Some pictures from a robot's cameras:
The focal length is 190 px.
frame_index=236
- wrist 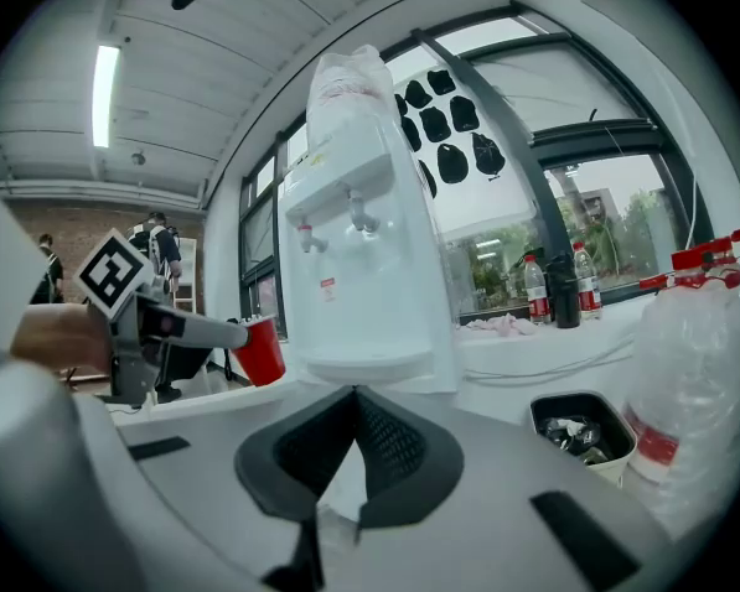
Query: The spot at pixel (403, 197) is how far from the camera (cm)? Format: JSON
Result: {"answer_cm": 24.5}
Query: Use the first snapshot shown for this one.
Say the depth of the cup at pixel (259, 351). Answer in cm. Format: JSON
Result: {"answer_cm": 18.3}
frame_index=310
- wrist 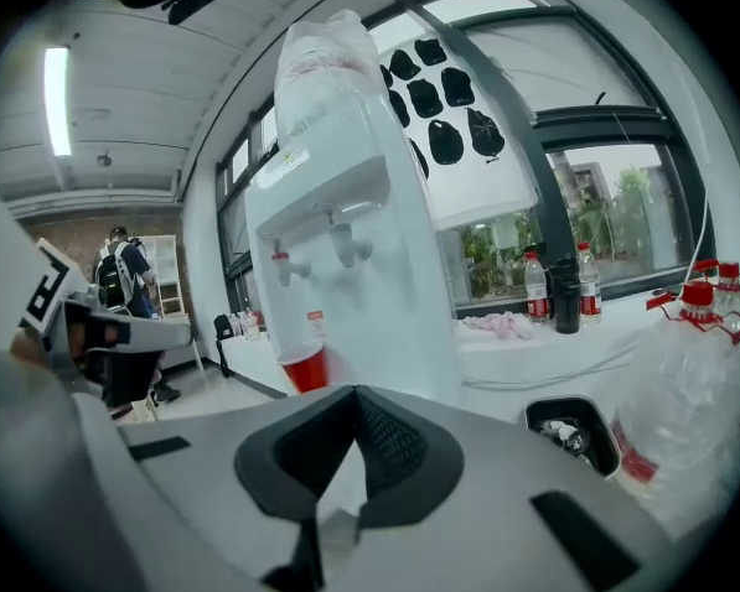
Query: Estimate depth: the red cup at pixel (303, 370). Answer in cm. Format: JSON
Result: {"answer_cm": 26.5}
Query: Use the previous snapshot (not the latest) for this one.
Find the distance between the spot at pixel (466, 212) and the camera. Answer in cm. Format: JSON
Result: {"answer_cm": 76.9}
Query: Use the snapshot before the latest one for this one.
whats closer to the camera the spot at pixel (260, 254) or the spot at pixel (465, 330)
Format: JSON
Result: {"answer": "spot at pixel (465, 330)"}
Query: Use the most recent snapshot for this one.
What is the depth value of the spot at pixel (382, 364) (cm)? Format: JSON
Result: {"answer_cm": 24.8}
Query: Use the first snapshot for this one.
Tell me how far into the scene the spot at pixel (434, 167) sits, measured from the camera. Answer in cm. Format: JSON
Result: {"answer_cm": 82.2}
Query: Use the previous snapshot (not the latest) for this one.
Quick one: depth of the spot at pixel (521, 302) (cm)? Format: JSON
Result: {"answer_cm": 67.2}
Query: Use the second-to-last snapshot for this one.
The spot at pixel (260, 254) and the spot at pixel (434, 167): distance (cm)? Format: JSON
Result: {"answer_cm": 168.7}
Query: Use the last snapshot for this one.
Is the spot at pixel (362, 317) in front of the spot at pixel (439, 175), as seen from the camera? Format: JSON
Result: {"answer": true}
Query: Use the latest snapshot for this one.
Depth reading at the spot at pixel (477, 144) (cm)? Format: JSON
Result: {"answer_cm": 58.7}
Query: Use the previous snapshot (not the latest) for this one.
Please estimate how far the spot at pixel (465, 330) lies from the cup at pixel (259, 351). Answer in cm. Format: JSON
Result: {"answer_cm": 65.6}
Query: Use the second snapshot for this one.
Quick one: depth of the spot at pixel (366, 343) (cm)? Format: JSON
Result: {"answer_cm": 25.6}
